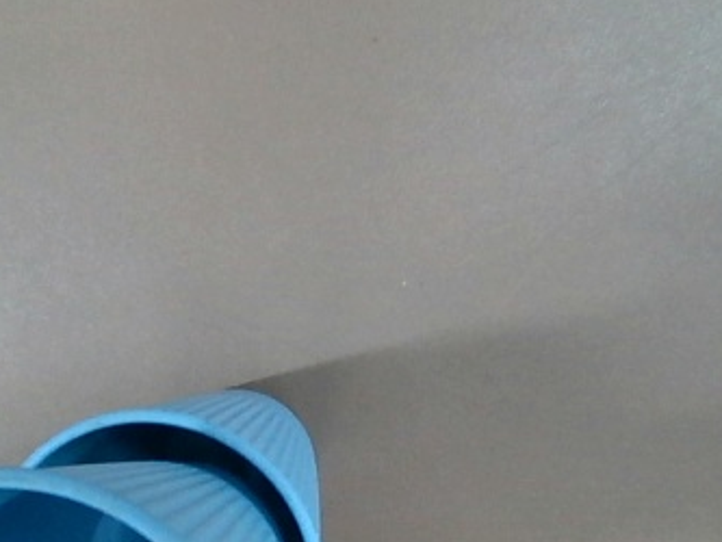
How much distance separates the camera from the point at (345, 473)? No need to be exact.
about 12 inches
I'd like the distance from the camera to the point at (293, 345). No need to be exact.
about 12 inches
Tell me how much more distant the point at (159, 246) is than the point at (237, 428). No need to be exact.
about 3 inches
